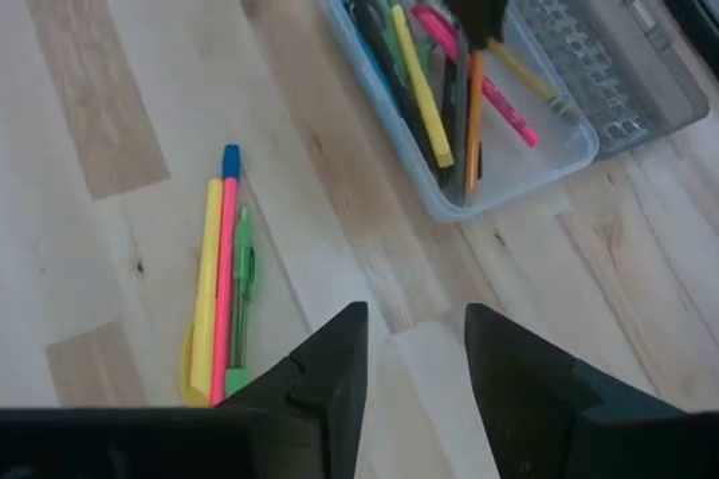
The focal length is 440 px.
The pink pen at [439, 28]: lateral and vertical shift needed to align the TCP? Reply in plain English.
In the plane normal to the approach direction, the tool must move to align with the pink pen at [439, 28] by 3.6 centimetres to the right and 9.2 centimetres up.
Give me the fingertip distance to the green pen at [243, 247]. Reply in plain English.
The gap from the gripper tips to the green pen at [243, 247] is around 17.7 centimetres.
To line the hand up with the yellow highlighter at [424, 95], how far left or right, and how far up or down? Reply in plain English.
For a straight-on approach to the yellow highlighter at [424, 95], shift the end effector 2.3 centimetres to the right and 4.5 centimetres up.
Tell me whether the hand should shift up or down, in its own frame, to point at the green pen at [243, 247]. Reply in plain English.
In gripper coordinates, the vertical direction toward the green pen at [243, 247] is down.
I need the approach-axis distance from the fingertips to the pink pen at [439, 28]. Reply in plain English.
Measured along the approach axis, the fingertips are short of the pink pen at [439, 28] by 26.5 centimetres.
